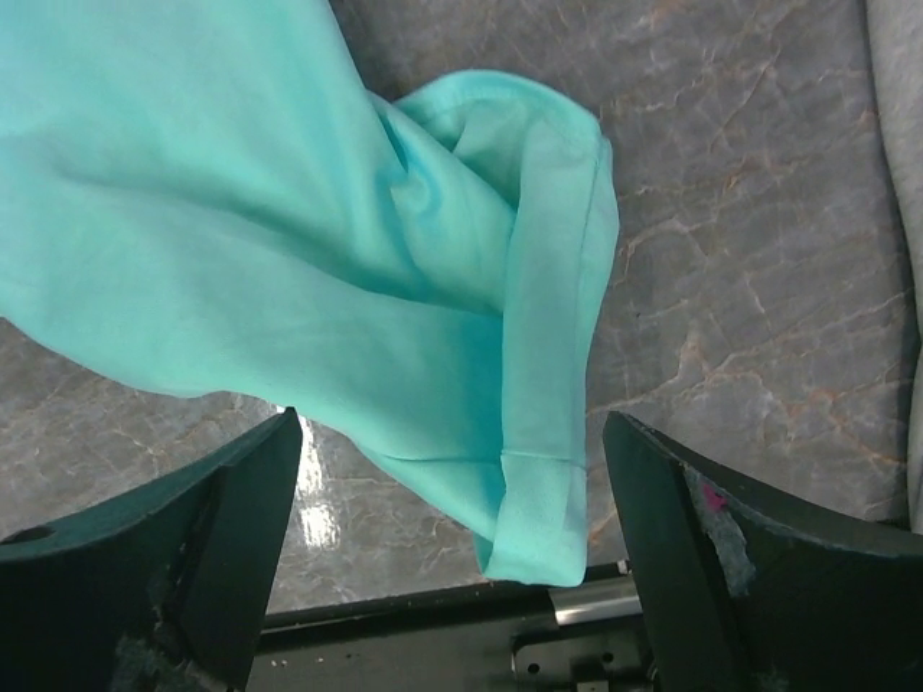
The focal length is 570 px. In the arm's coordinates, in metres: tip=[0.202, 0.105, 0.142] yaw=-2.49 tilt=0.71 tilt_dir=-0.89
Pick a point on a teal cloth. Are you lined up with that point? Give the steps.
Teal cloth: pixel (225, 219)
Where the gripper would land, going straight down: (459, 364)
Error right in the picture ≈ -0.098 m
Error up in the picture ≈ 0.061 m
Picture right, in the arm's axes = (cos(yaw), sin(yaw)) = (cos(-2.49), sin(-2.49)) = (-0.795, -0.606)
Picture up, in the arm's axes = (-sin(yaw), cos(yaw)) = (0.606, -0.795)
Move = error right × picture right + error up × picture up = -0.098 × (-0.795, -0.606) + 0.061 × (0.606, -0.795) = (0.115, 0.011) m
New position = tip + move = (0.202, 0.105) + (0.115, 0.011) = (0.317, 0.116) m
Distance to move = √(0.115² + 0.011²) = 0.116 m
Lined up (within 0.02 m)? 0.116 ≥ 0.02, so no
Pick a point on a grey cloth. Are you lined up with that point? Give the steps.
Grey cloth: pixel (889, 54)
Where the gripper would land, going straight down: (459, 364)
Error right in the picture ≈ 0.192 m
Error up in the picture ≈ 0.134 m
Picture right, in the arm's axes = (cos(yaw), sin(yaw)) = (cos(-2.49), sin(-2.49)) = (-0.795, -0.606)
Picture up, in the arm's axes = (-sin(yaw), cos(yaw)) = (0.606, -0.795)
Move = error right × picture right + error up × picture up = 0.192 × (-0.795, -0.606) + 0.134 × (0.606, -0.795) = (-0.071, -0.223) m
New position = tip + move = (0.202, 0.105) + (-0.071, -0.223) = (0.131, -0.118) m
Distance to move = √((-0.071)² + (-0.223)²) = 0.234 m
Lined up (within 0.02 m)? 0.234 ≥ 0.02, so no
